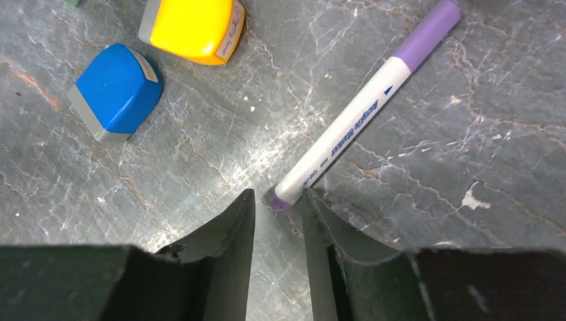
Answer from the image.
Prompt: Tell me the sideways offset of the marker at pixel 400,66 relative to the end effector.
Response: Right by 5.5 centimeters.

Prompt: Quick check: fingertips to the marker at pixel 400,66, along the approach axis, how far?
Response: 3.3 centimeters.

